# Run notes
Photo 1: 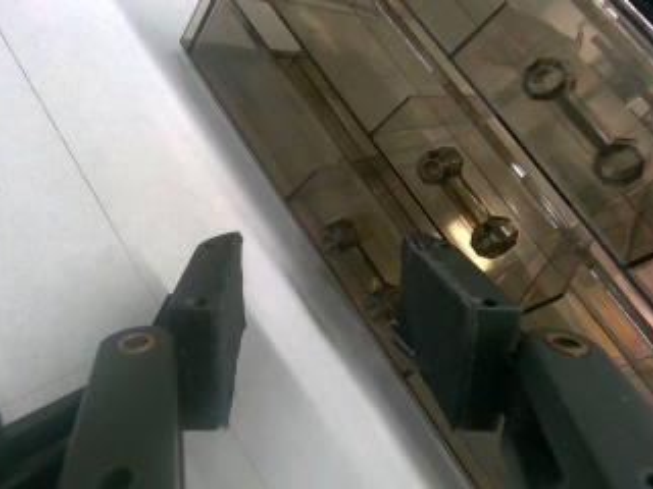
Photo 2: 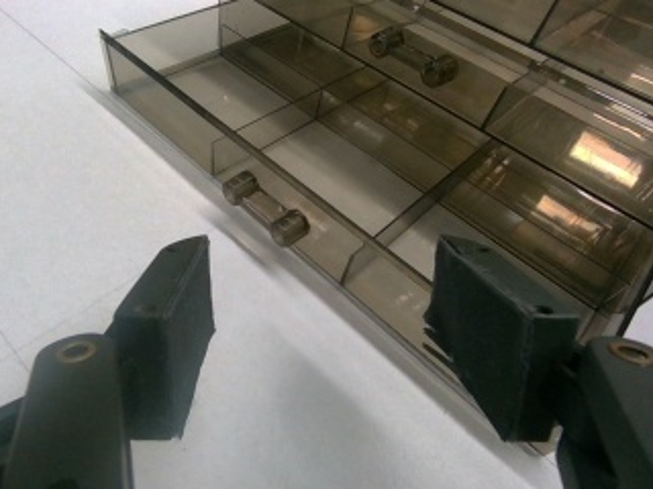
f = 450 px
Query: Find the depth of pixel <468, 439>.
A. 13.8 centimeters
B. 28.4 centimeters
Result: A.
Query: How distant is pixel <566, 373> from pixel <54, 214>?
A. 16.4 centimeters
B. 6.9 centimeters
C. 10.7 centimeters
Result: A.
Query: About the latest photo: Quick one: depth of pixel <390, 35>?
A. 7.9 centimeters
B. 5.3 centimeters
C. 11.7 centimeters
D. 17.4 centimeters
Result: D.
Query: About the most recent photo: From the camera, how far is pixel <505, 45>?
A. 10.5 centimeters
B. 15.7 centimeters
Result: B.
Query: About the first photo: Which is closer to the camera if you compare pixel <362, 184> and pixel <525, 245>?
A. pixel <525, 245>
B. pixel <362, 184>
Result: A.
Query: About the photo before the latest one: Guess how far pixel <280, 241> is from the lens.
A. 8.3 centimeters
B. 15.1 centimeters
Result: B.
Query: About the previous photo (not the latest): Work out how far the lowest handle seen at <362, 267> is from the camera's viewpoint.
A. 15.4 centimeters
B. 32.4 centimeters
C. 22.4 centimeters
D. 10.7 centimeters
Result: A.
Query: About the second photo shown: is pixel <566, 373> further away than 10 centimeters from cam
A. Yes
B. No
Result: B.
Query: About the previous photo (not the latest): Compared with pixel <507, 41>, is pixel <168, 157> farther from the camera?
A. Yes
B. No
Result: A.
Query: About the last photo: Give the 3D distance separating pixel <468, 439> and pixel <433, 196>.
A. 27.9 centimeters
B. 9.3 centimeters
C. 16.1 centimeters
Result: B.
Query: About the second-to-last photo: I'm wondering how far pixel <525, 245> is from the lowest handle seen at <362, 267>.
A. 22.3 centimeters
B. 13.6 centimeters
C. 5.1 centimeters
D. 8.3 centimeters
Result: C.
